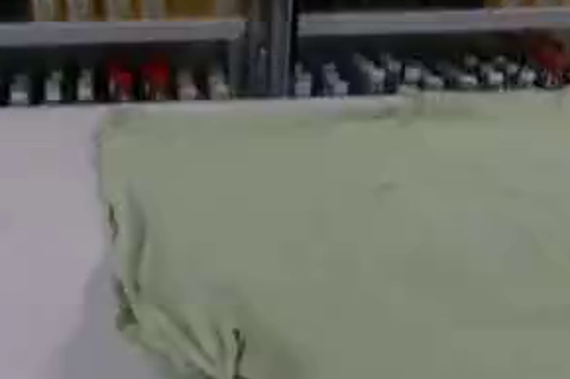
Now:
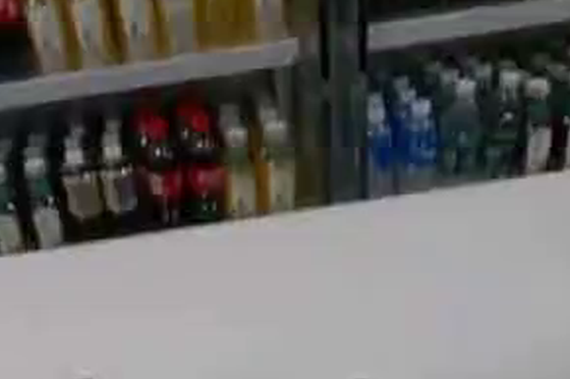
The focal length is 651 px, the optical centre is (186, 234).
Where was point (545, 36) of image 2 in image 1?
[442, 43]
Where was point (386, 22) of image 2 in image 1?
[315, 14]
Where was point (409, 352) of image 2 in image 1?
[251, 160]
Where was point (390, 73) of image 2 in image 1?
[321, 60]
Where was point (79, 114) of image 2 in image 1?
[59, 62]
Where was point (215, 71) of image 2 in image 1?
[176, 36]
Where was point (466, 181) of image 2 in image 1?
hidden
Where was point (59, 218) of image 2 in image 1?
hidden
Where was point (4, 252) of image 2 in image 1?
out of view
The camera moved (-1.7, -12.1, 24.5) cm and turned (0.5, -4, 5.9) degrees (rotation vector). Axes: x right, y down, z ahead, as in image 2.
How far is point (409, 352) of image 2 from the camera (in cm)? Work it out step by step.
Same point in image 1: (251, 160)
Lens distortion: small
Without the rotation = (251, 160) rotated by (-0.5, 4, -5.9) degrees = (289, 156)
Parallax in y = 156 - 352 = -196 px
Pixels from centre = 156 - 234 = -78 px
Depth = (focal length · move down - pixels from centre · move ahead) / parallax = (651 · (-12.1) - (-78) · 24.5) / (-196) = (-7877.1 - (-1911)) / (-196) = -5966.1 / (-196) = 30.4 cm
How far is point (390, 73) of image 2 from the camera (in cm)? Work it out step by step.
Same point in image 1: (321, 60)
Lens distortion: small
Without the rotation = (321, 60) rotated by (-0.5, 4, -5.9) degrees = (350, 48)
Parallax in x = 350 - 390 = -40 px
Pixels from centre = 350 - 186 = 164 px
Depth = (focal length · move right - pixels from centre · move ahead) / parallax = (651 · (-1.7) - 164 · 24.5) / (-40) = (-1106.7 - 4018) / (-40) = -5124.7 / (-40) = 128.1 cm
